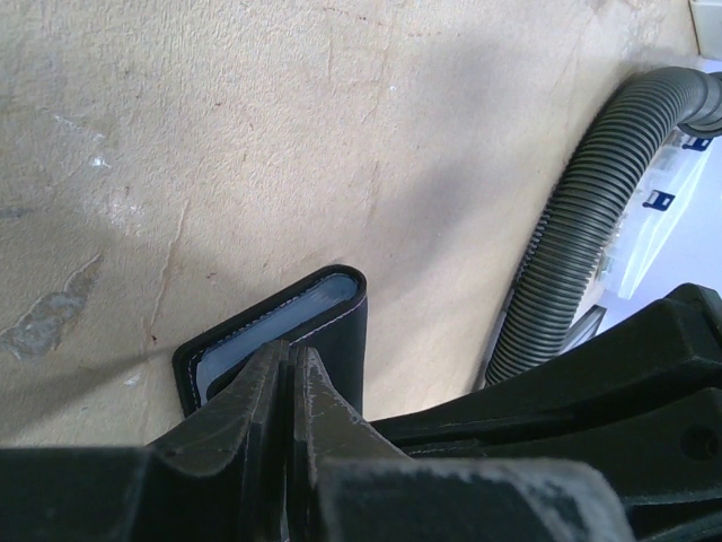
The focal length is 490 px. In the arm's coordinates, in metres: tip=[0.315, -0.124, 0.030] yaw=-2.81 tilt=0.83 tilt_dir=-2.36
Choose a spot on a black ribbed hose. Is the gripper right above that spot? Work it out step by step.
Black ribbed hose: at (692, 98)
Where the gripper would land: (247, 324)
Gap right in the picture ~ 0.429 m
Gap up in the picture ~ 0.030 m
Picture right, in the arm's axes = (cos(yaw), sin(yaw)) = (cos(-2.81), sin(-2.81)) = (-0.946, -0.326)
Picture up, in the arm's axes = (-sin(yaw), cos(yaw)) = (0.326, -0.946)
Move = gap right * picture right + gap up * picture up = 0.429 * (-0.946, -0.326) + 0.030 * (0.326, -0.946) = (-0.396, -0.168) m
Goal = tip + move = (0.315, -0.124) + (-0.396, -0.168) = (-0.081, -0.292) m
Distance to move = sqrt((-0.396)**2 + (-0.168)**2) = 0.430 m
Lined up (within 0.02 m)? 0.430 >= 0.02, so no
